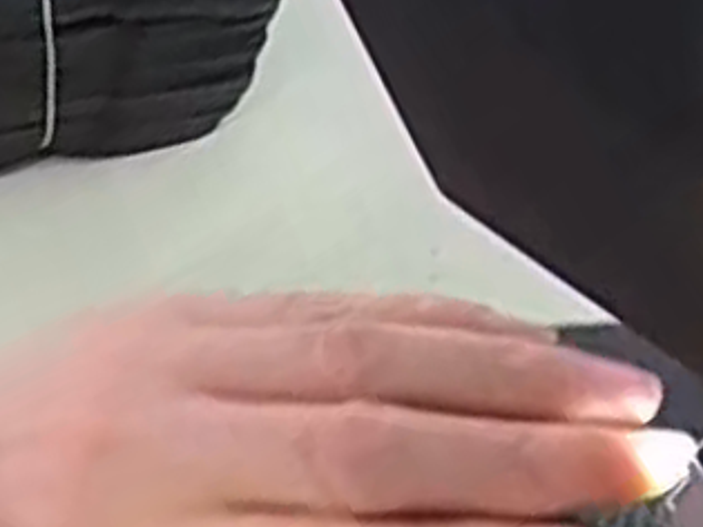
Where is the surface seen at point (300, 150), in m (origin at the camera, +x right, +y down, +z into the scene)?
(-0.021, -0.045, 0.580)

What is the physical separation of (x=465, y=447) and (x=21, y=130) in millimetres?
309

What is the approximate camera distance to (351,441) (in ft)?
0.78

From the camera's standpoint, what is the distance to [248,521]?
240 mm

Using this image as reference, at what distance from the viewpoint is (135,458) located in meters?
0.25

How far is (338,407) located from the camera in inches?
9.59

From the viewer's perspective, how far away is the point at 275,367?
252 millimetres

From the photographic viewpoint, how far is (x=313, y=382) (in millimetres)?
249

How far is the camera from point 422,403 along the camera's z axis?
0.25 metres

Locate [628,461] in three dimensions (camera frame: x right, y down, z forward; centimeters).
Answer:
(4.3, 3.2, 23.9)

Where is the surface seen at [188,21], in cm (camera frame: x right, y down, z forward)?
(-5.7, -8.4, 49.8)

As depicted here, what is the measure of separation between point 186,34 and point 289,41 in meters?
0.06

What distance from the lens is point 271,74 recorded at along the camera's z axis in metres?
0.56

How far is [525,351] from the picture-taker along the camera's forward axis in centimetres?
25.2
